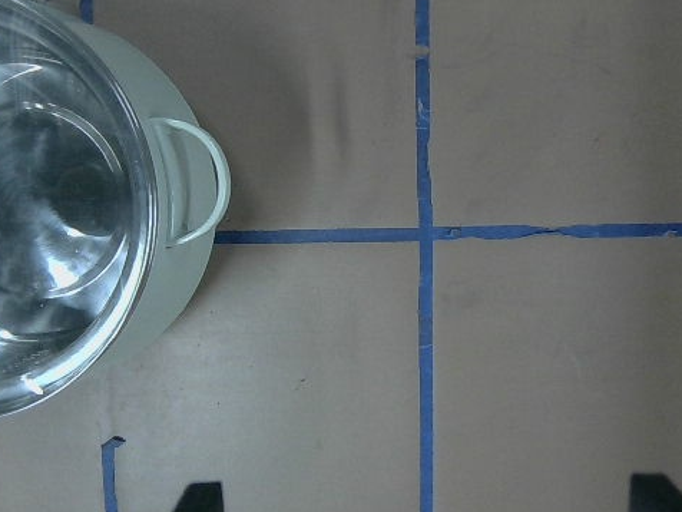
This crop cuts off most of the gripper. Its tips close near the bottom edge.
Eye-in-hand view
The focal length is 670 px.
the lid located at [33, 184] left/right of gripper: Left.
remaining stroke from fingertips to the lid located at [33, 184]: 11.8 inches.
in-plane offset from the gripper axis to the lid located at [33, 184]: 9.5 inches left / 2.8 inches up.
